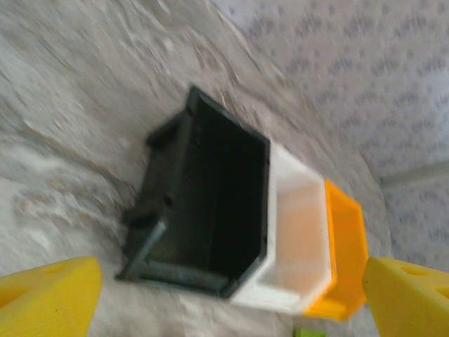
Prompt: how far away is the white bin seen at (293, 274) from the camera in this shot
(Unit: cm)
Response: 36.2 centimeters.

Prompt: Please give distance of the white bin seen at (293, 274) from the orange bin seen at (344, 298). (Unit: cm)
Response: 12.3 centimeters.

Prompt: Give me the longest visible dimension of the black bin seen at (197, 220). (Unit: cm)
Response: 18.0 centimeters.

Prompt: Would you mind estimating how wide the black bin seen at (197, 220) is, in cm?
Response: 12.7 centimeters.

Prompt: Depth to the orange bin seen at (344, 298), please. (Unit: cm)
Response: 41.8 centimeters.

